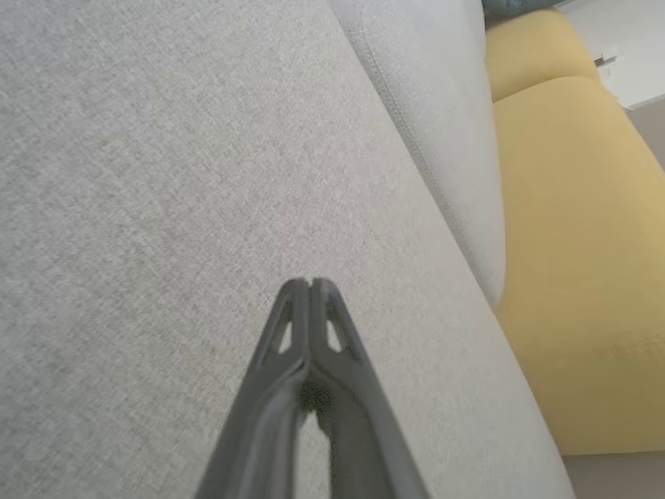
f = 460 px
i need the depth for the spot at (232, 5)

23.0 cm.

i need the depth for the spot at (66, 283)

12.5 cm.

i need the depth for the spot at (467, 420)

32.5 cm.

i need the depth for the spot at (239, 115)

20.7 cm.

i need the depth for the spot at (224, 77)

20.5 cm.

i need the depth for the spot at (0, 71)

12.3 cm.

